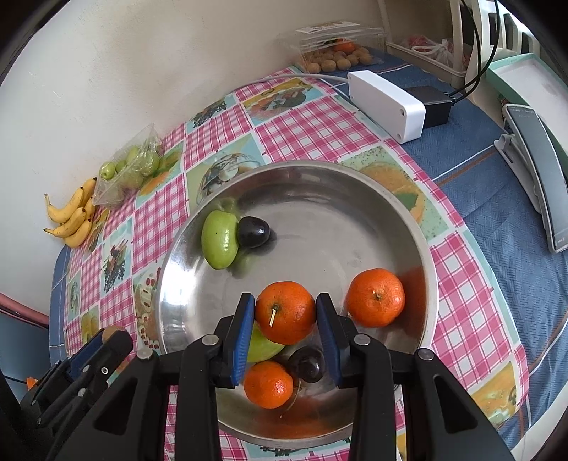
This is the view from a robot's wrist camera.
<question>Pulling the tangerine at pixel (375, 293) toward the side edge of the photo it's farthest from: left or right?</question>
<answer>left</answer>
<question>Starting at the camera, which would the arm touch after the longer straight move, the tangerine at pixel (375, 293) or the dark plum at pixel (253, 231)?</question>
<answer>the dark plum</answer>
<question>Suppose the dark plum is centered in the frame; which way should the camera turn to center the tangerine at pixel (375, 293) instead, right or left?</question>
<answer>right</answer>
<question>Suppose a robot drags the black adapter a little to the right. Relative to the image, is that away from the centre or toward the centre?</question>
<answer>away from the centre</answer>
<question>To move the black adapter toward the middle of the image, do I slide it left or right?</question>
<answer>left</answer>
<question>If both were the same real size, which would look smaller in the photo: the tangerine at pixel (375, 293) or the dark plum?</question>
<answer>the dark plum</answer>
